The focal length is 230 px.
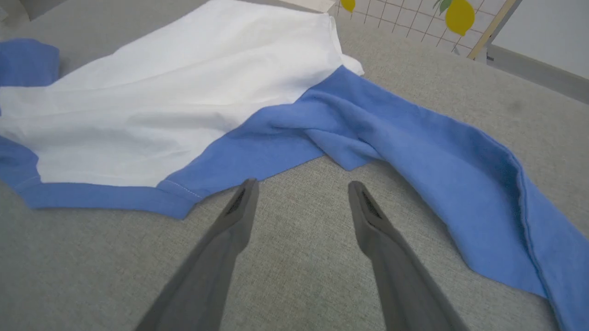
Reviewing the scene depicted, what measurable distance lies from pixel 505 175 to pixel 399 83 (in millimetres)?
127

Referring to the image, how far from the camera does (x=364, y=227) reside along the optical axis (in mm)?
83

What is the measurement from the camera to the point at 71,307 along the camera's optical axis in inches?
5.85

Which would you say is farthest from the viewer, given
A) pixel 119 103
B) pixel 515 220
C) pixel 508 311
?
pixel 119 103

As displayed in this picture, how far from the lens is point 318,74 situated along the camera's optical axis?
19.9cm

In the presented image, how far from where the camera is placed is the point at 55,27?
29.7 cm

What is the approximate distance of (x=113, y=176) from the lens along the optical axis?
0.18 metres

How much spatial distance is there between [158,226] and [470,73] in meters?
0.35

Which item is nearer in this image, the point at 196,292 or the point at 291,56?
the point at 196,292

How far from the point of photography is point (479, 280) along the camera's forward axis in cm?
14.7

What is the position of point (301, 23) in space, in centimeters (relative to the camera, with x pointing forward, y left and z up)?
(23.0, -0.7, 14.4)

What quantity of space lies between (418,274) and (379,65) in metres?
0.25

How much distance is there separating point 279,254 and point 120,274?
11.2 cm

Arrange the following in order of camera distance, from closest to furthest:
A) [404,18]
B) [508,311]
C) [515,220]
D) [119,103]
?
[508,311] < [515,220] < [119,103] < [404,18]

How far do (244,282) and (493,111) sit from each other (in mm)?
281

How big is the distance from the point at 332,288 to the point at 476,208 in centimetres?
12.2

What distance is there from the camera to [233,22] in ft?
0.80

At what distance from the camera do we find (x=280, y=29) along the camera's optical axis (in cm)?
23.0

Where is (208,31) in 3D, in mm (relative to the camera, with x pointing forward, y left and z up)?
(242, 93, 145)

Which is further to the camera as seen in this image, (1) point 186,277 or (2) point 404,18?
(2) point 404,18

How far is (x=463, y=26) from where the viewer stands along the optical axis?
0.64 m

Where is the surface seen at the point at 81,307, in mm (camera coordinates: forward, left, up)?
(148, 147, -99)

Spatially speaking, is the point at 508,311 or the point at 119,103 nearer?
the point at 508,311
